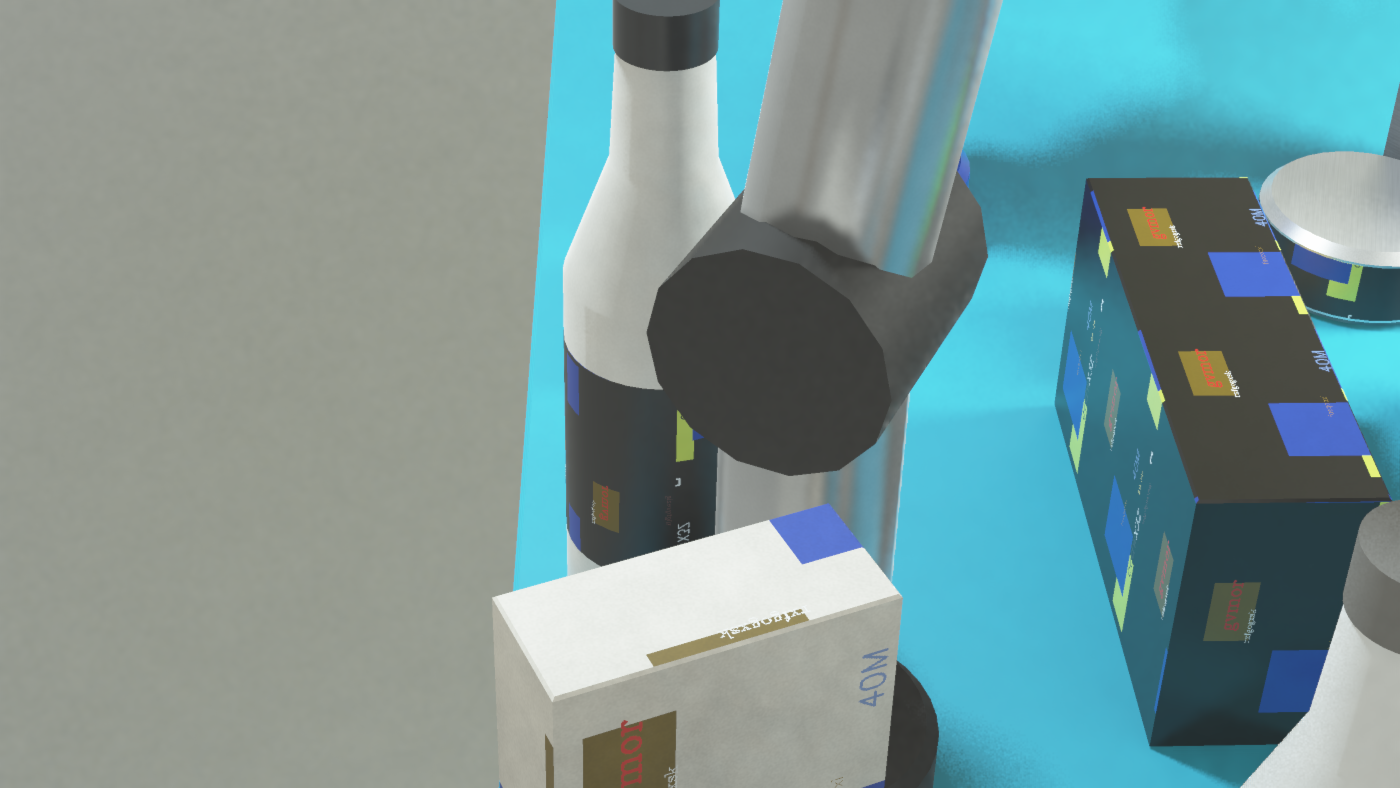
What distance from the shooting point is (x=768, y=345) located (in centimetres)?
58.1

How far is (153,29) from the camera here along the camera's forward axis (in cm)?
301.0

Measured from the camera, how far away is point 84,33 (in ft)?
9.832

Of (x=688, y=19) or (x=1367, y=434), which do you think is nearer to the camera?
(x=688, y=19)

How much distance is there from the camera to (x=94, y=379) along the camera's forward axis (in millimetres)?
2400

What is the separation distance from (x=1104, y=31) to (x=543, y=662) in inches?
27.51

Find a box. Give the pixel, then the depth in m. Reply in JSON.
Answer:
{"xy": [1208, 457], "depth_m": 0.699}

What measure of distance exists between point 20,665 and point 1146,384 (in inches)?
60.25

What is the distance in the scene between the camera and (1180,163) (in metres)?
1.034

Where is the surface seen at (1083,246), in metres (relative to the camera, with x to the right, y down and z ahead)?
(0.137, -0.053, 0.833)

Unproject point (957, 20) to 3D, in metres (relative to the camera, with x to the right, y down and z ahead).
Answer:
(0.059, -0.085, 0.533)

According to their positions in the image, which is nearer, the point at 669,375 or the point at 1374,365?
the point at 669,375

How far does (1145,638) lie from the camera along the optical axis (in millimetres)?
746

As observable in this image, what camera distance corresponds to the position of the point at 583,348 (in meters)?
0.701

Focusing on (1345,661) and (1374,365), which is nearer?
(1345,661)

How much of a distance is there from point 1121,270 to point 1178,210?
0.151ft

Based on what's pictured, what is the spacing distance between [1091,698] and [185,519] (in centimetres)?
158.9

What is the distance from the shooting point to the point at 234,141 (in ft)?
9.150
